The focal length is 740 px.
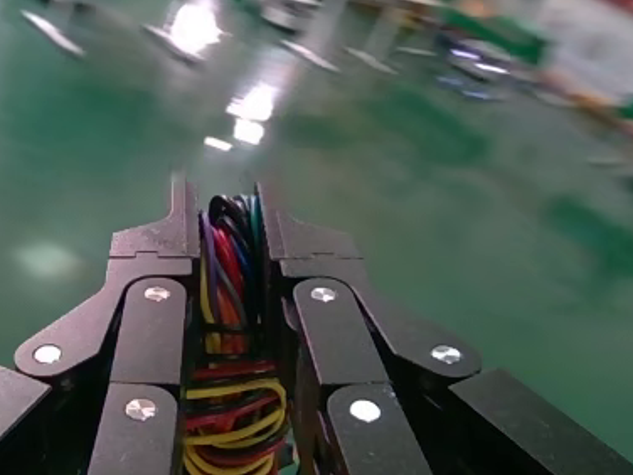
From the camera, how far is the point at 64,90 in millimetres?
3016

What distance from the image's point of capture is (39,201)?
2.316 meters

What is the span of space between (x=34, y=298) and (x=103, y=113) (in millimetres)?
1256

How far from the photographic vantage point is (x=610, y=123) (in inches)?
225.78

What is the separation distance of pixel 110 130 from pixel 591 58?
399.0 cm

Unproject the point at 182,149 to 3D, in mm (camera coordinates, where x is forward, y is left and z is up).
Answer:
(3024, 562, 370)

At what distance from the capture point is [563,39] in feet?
18.536

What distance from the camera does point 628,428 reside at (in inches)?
106.80

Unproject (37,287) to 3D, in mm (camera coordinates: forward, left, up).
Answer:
(2002, 791, -145)

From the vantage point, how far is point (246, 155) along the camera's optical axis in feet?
10.579

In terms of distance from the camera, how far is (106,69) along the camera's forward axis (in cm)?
336.4

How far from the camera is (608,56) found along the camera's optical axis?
559.4cm

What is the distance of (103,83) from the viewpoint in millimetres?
3238

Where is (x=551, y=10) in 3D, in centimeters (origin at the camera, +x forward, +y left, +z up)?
(561.0, -166.7, 164.9)
